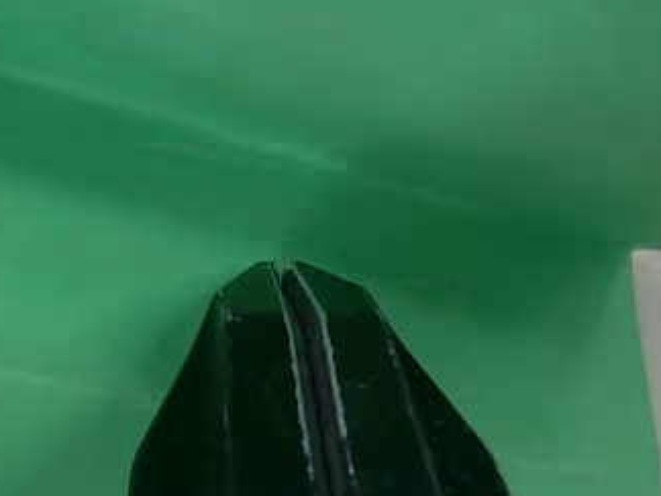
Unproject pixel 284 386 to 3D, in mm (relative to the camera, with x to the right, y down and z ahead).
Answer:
(-4, 11, 67)

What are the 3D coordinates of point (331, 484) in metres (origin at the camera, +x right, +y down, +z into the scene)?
(0.000, 0.018, 0.063)

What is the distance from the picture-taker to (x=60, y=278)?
98 mm

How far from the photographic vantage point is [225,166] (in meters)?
0.11

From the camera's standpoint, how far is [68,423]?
9.1 cm

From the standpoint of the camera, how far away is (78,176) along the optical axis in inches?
4.05

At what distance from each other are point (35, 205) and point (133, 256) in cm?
1.5

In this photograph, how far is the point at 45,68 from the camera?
0.10 m

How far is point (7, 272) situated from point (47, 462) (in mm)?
24

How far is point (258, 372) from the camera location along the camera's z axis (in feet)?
0.22

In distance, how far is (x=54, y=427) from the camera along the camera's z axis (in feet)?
0.30

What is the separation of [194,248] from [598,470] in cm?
6.0

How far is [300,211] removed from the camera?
0.352 feet

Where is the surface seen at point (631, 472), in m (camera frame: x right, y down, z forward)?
(0.039, 0.030, 0.112)

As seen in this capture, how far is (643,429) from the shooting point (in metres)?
0.12

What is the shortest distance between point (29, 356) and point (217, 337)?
0.111 ft
